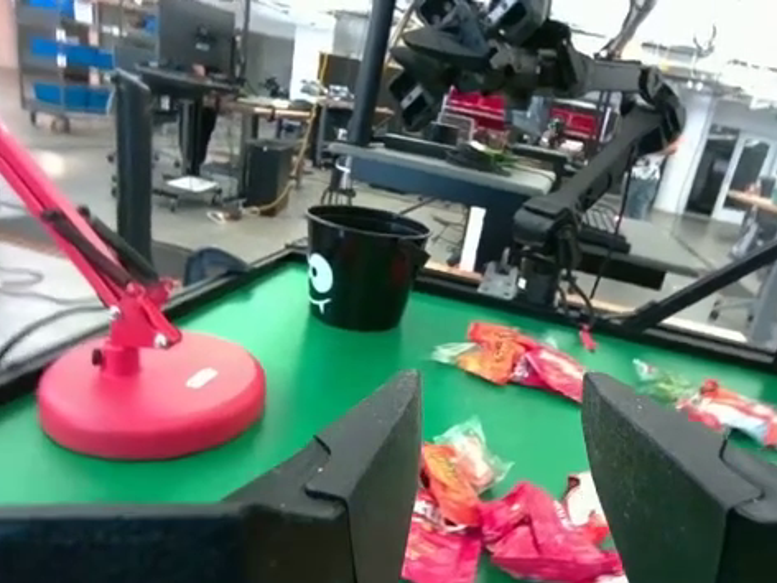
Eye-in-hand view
1. Before grasping the red candy bag near [442, 559], what lateral and vertical alignment move is needed? (Unit: inches)
left 1, then down 7
2. Moving forward 9.6 inches along where it's aimed, does the hand stay short of the red candy bag near [442, 559]? True or false?
False
